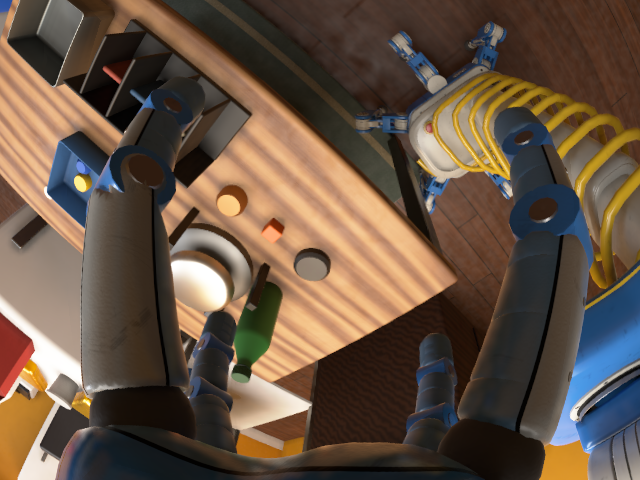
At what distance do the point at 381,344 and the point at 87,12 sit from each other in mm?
1825

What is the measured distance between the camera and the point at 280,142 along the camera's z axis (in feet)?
1.55

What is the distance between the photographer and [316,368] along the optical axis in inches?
53.41

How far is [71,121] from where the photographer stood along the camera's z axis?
470mm

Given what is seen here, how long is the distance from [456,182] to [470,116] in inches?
26.27

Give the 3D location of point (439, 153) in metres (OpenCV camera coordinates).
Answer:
(0.402, -0.291, 1.014)

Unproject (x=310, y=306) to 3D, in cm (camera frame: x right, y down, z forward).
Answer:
(-2.0, 13.9, 66.8)

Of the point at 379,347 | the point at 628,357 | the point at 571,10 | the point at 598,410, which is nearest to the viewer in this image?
the point at 628,357

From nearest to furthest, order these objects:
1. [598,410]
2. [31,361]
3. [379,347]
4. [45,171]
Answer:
[598,410] → [45,171] → [31,361] → [379,347]

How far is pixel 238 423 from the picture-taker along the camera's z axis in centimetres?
143.1

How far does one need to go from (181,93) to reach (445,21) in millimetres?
1290

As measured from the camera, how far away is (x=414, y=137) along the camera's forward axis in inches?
38.55

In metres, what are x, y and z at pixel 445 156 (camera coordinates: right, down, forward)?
(0.425, -0.283, 1.017)

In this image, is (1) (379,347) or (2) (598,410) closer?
(2) (598,410)

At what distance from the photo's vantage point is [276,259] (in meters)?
0.60

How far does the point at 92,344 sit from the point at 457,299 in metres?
1.93

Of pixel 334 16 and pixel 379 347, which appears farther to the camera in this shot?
pixel 379 347

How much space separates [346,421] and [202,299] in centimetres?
129.9

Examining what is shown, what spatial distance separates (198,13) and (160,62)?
94.7 centimetres

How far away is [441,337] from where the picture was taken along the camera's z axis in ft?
0.53

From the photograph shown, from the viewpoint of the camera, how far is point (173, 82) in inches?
3.68

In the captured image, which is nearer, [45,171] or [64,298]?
[45,171]

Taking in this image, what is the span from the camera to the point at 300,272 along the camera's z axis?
590 millimetres
